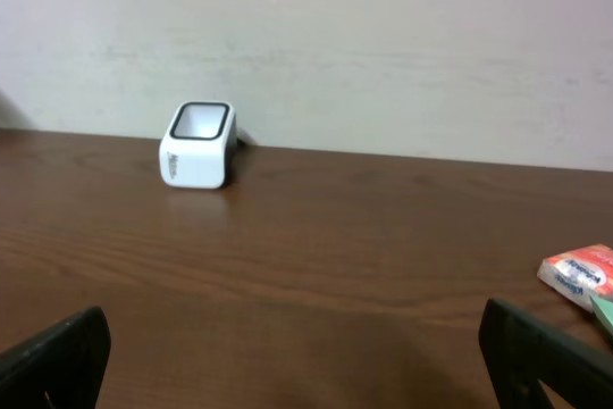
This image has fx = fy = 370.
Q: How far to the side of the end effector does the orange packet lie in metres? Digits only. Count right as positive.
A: 0.28
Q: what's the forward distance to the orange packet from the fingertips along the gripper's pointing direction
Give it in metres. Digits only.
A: 0.21
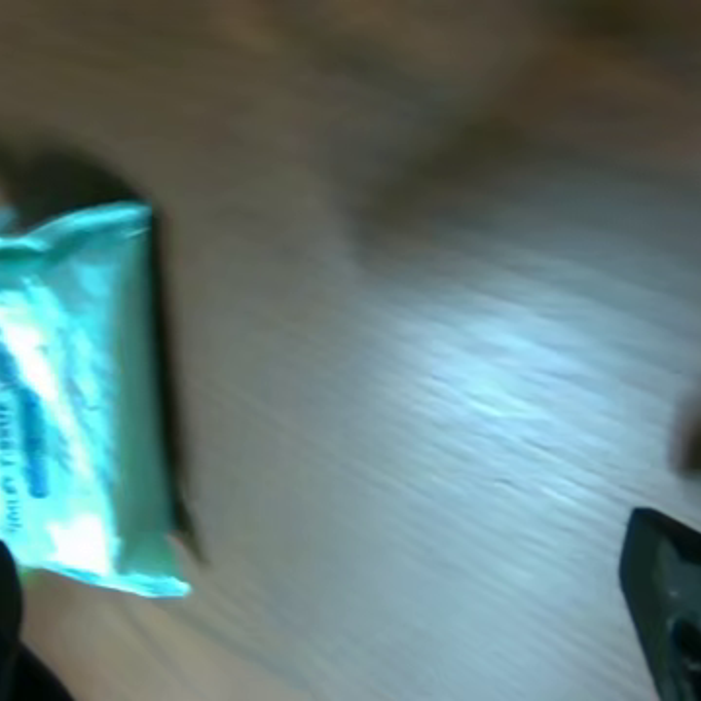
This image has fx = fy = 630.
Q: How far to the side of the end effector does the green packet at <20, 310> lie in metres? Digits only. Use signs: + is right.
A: -0.07
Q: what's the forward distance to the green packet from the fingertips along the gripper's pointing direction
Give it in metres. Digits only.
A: 0.06
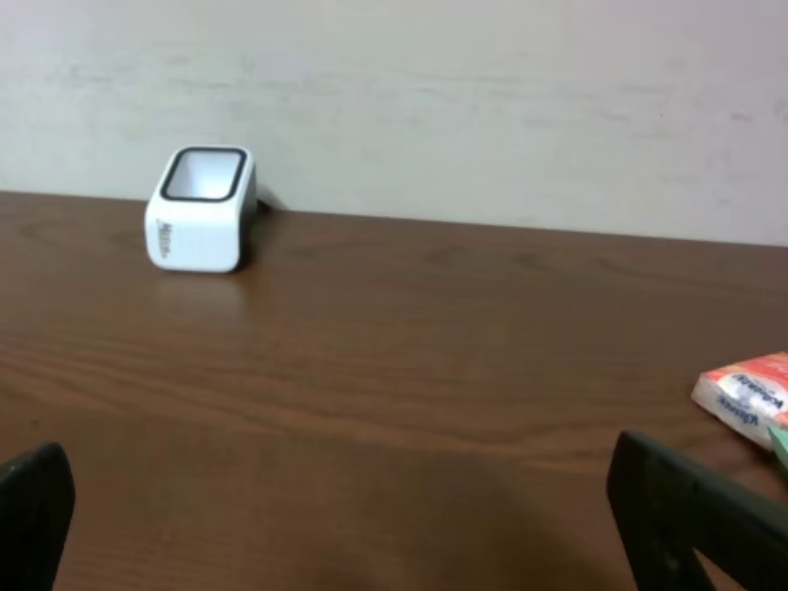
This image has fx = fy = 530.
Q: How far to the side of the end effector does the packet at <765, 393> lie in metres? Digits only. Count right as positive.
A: 0.28
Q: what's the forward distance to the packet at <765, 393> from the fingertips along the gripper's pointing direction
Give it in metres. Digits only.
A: 0.21
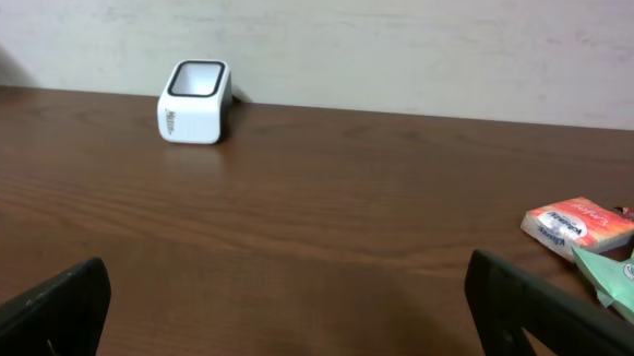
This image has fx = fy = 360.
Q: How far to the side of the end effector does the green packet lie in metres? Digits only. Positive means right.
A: 0.27
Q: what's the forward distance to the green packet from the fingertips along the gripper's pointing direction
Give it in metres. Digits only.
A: 0.16
